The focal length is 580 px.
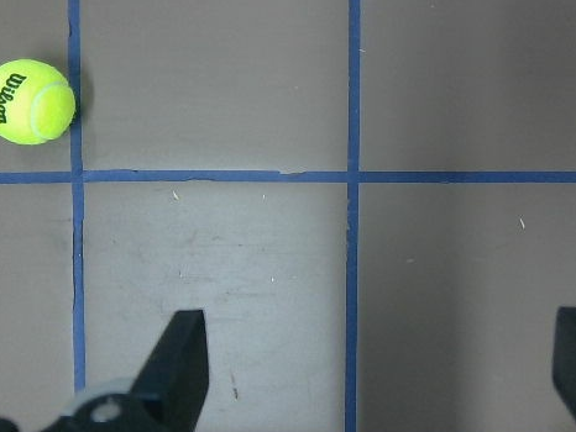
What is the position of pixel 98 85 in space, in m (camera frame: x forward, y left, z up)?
(0.507, 0.163, 0.113)

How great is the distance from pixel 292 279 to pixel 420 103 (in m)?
0.19

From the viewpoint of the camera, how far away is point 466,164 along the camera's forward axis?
491mm

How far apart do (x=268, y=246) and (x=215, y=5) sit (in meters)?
0.21

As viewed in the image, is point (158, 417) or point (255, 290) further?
point (255, 290)

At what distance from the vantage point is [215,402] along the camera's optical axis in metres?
0.53

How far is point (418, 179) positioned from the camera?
496 millimetres

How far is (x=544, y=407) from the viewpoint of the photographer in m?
0.51

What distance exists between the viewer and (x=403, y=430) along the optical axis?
1.707 ft

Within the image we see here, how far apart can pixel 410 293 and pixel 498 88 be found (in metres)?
0.20

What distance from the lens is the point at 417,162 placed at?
1.622 feet

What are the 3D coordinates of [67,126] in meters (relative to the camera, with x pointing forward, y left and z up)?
(0.490, 0.181, 0.074)

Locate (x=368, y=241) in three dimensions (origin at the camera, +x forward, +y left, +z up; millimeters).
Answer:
(505, -71, -22)

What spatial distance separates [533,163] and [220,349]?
0.32 meters

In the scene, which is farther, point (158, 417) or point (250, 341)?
point (250, 341)

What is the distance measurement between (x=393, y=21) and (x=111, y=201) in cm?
29.0

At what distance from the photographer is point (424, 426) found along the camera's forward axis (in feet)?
1.70

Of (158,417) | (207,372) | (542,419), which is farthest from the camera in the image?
(542,419)

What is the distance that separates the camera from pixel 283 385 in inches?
20.63

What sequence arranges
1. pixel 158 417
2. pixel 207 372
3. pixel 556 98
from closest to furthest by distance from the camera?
pixel 158 417, pixel 207 372, pixel 556 98

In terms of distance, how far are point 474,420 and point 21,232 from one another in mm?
432

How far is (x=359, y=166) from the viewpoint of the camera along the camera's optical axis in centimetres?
49.8
